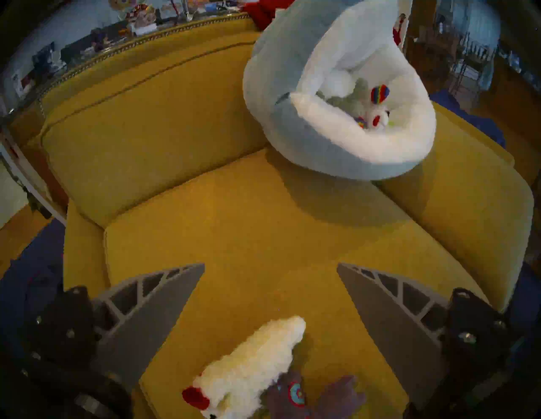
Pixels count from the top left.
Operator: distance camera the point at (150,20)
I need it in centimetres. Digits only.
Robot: 115.7
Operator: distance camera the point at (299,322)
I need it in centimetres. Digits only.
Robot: 23.1
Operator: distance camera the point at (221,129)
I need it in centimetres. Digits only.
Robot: 47.2
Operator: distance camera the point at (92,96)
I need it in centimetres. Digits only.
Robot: 37.6
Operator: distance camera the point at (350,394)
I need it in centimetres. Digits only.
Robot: 20.0
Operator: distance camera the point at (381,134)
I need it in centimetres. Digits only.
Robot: 30.8
